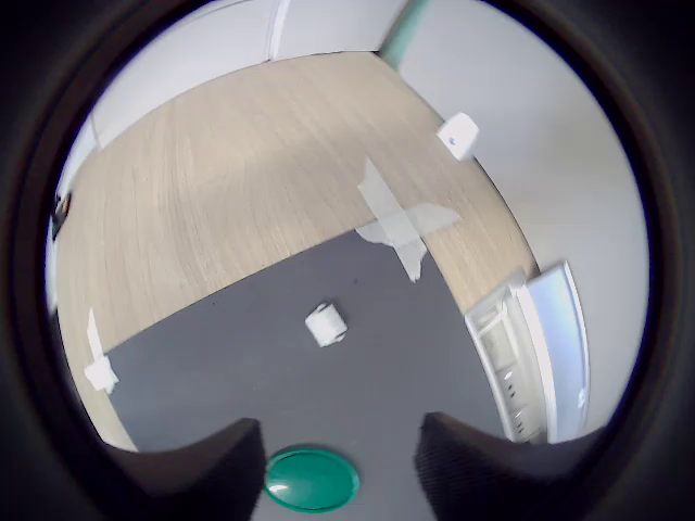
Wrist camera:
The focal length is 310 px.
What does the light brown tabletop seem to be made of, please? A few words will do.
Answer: Wood or wood-effect laminate
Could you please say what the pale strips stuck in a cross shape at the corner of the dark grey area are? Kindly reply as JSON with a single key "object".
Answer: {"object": "tape"}
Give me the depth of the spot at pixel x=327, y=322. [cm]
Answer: 23.8
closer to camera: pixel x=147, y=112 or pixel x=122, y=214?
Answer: pixel x=122, y=214
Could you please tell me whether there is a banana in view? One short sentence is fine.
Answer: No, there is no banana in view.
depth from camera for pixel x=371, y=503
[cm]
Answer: 19.8
